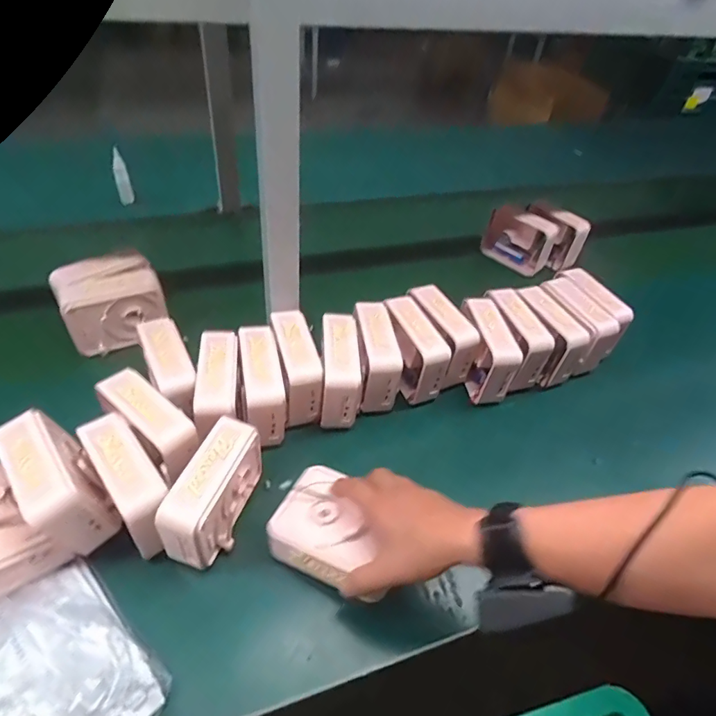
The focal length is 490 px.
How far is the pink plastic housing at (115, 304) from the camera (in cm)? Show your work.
Edge pixels: (61, 317), (161, 286)
True size ≈ 14.8 cm
Apparent size = sqrt((161 - 61)^2 + (317 - 286)^2) = 105 px
Depth = focal length * true size / apparent size = 490 * 14.8 / 105 = 69.1 cm
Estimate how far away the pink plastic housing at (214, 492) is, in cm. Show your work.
Edge pixels: (238, 420), (181, 563)
True size ≈ 15.5 cm
Apparent size = sqrt((238 - 181)^2 + (563 - 420)^2) = 154 px
Depth = focal length * true size / apparent size = 490 * 15.5 / 154 = 49.3 cm
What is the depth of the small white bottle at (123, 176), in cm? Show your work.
Edge pixels: (113, 146), (130, 205)
True size ≈ 12.1 cm
Apparent size = sqrt((130 - 113)^2 + (205 - 146)^2) = 61 px
Depth = focal length * true size / apparent size = 490 * 12.1 / 61 = 97.2 cm
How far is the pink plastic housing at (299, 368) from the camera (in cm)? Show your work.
Edge pixels: (290, 311), (309, 423)
True size ≈ 14.5 cm
Apparent size = sqrt((309 - 290)^2 + (423 - 311)^2) = 114 px
Depth = focal length * true size / apparent size = 490 * 14.5 / 114 = 62.3 cm
